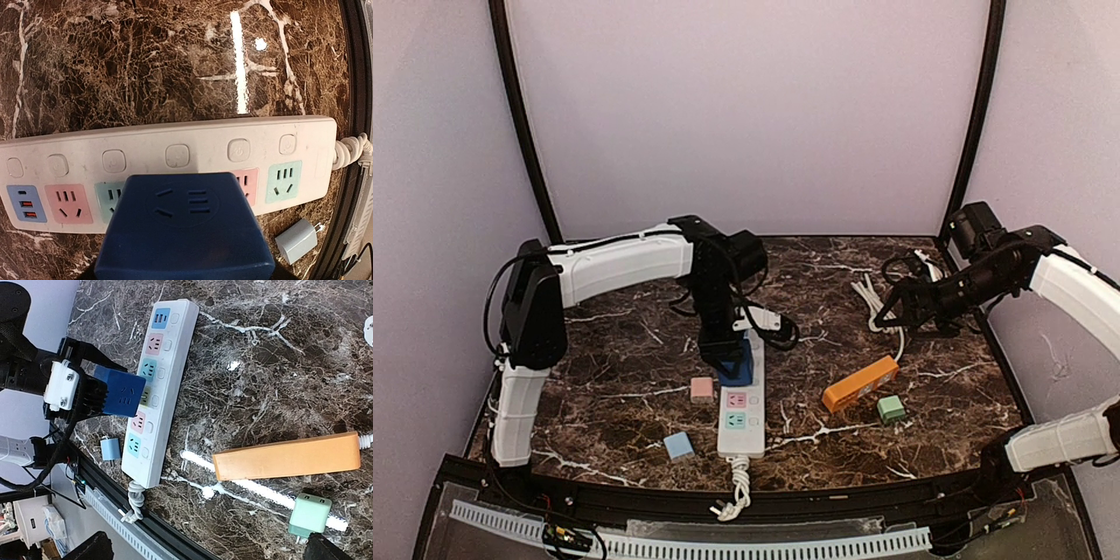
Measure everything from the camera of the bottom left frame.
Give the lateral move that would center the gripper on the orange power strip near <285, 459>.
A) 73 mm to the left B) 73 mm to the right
B
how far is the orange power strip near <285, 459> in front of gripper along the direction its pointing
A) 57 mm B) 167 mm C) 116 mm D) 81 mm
C
